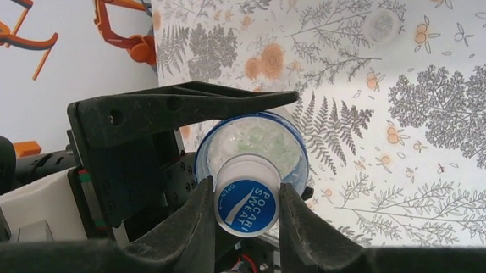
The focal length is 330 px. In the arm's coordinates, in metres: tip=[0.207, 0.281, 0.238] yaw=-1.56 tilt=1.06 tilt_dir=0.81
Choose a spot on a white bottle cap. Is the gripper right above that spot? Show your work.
White bottle cap: pixel (246, 201)
Where the gripper would land: (458, 133)
Error right in the picture ~ 0.009 m, after correcting for the viewing angle (in raw pixels, the point is left of the landing spot)
Error up in the picture ~ -0.001 m
Picture right, in the arm's axes = (cos(yaw), sin(yaw)) = (cos(-1.56), sin(-1.56)) = (0.011, -1.000)
Picture up, in the arm's axes = (-sin(yaw), cos(yaw)) = (1.000, 0.011)
Move = error right * picture right + error up * picture up = 0.009 * (0.011, -1.000) + (-0.001) * (1.000, 0.011) = (-0.001, -0.009) m
New position = tip + move = (0.207, 0.281) + (-0.001, -0.009) = (0.206, 0.272) m
Length of the move = sqrt((-0.001)**2 + (-0.009)**2) = 0.009 m
Lined up (within 0.02 m)? 0.009 < 0.02, so yes
